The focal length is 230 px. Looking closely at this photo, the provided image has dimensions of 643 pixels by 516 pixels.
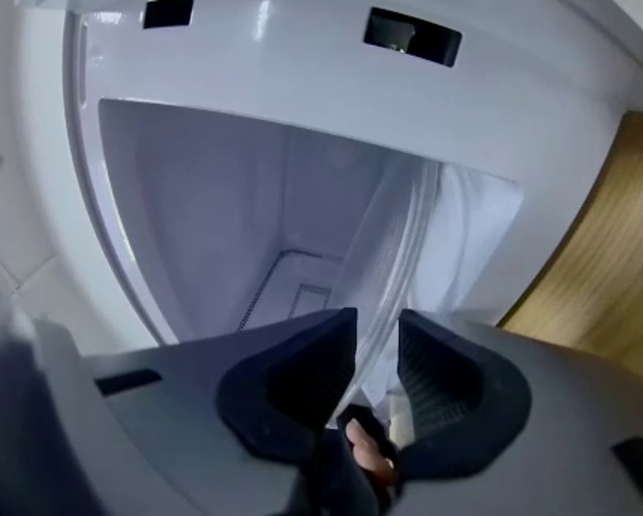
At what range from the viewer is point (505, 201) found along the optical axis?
0.061 m

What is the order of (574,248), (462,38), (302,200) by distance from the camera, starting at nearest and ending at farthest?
(462,38)
(574,248)
(302,200)

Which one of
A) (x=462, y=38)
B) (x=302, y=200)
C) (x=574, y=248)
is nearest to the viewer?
(x=462, y=38)

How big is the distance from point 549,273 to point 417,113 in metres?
0.104

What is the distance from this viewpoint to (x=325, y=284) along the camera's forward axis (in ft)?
1.353

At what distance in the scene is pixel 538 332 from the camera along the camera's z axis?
0.274ft

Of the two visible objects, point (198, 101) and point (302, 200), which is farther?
point (302, 200)

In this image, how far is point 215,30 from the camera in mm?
46

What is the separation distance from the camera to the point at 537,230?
0.195 feet

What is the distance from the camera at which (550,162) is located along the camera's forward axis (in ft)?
0.142

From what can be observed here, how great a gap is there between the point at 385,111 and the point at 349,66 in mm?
16

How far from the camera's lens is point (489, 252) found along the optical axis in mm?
72

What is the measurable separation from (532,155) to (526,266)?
49mm

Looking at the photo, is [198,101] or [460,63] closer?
[460,63]

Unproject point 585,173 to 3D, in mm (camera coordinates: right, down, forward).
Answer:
(88, -24, 40)

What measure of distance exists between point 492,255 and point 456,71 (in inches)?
2.64

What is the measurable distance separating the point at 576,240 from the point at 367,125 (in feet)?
0.349

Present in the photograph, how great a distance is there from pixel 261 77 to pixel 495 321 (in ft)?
0.472

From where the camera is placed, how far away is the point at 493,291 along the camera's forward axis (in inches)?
3.26

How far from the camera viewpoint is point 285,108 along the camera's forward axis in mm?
58

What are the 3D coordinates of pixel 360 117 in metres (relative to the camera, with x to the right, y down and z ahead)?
(0.010, -0.038, 0.054)

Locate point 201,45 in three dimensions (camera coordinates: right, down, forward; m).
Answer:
(-0.042, -0.061, 0.050)

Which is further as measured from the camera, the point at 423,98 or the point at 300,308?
the point at 300,308
